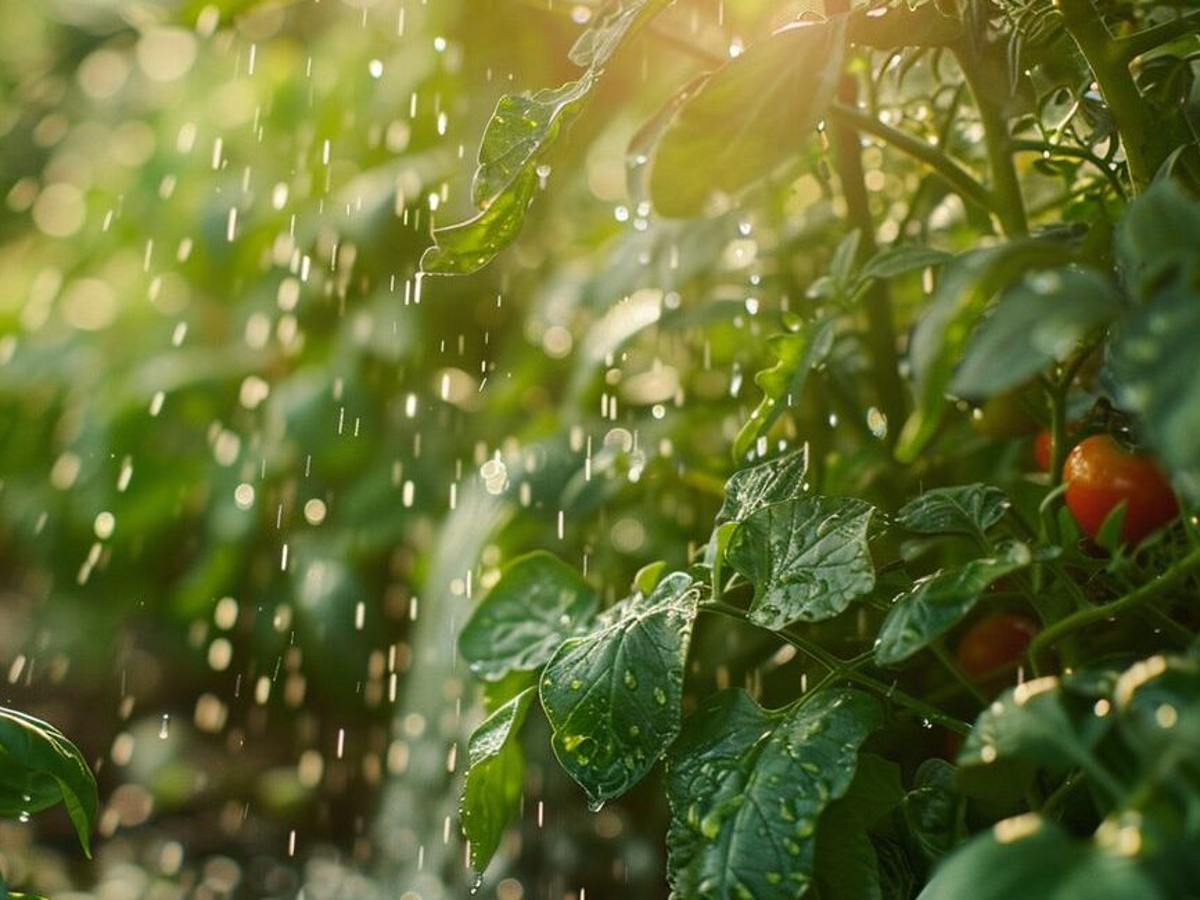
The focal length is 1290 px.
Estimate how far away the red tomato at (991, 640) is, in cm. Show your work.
Edge pixels: (955, 657), (1037, 630)
True span ≈ 3.6 cm
Apparent span = √((1037 - 955)² + (657 - 630)²) = 86 px
Distance from the camera = focal length × true span / apparent span = 1290 × 3.6 / 86 = 54.0 cm
